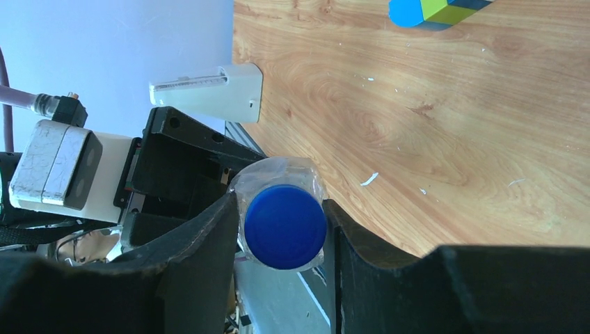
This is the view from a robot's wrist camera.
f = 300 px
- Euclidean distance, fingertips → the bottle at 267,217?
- 33 millimetres
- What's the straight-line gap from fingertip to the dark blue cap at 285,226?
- 34 millimetres
